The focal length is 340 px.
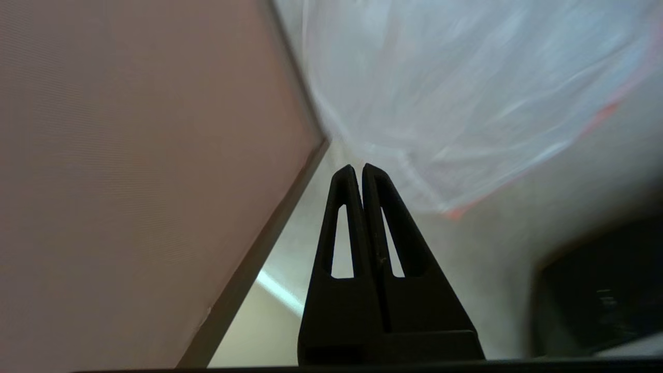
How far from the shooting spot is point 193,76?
29.6cm

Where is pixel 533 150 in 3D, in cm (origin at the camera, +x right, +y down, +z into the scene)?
(25.4, -5.0, 42.1)

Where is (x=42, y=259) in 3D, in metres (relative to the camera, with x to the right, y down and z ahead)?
(-0.143, 0.034, 0.168)

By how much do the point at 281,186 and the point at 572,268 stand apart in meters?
0.483

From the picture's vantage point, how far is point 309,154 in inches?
19.17

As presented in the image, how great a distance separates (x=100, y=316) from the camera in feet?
0.618

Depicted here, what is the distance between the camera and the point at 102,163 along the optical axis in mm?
206

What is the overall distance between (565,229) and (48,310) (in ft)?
2.217

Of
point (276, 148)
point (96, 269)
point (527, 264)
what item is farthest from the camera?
point (527, 264)

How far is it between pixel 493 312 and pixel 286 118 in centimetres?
59.9

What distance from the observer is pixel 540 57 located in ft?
1.263

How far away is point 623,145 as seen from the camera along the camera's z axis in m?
0.486

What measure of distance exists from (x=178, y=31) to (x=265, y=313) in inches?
27.80

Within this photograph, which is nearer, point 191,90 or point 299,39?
point 191,90

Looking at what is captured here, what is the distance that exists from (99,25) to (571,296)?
0.661m

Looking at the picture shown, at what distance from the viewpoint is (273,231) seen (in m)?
0.361

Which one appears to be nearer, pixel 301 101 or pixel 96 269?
pixel 96 269

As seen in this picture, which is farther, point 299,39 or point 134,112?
point 299,39

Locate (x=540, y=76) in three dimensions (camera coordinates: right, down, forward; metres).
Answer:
(0.246, -0.132, 0.393)

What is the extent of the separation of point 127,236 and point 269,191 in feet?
0.585

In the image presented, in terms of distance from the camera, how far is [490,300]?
695 mm

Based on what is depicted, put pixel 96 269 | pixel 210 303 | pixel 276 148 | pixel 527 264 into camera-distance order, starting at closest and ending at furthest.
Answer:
pixel 96 269 → pixel 210 303 → pixel 276 148 → pixel 527 264

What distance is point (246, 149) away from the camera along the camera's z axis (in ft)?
1.151
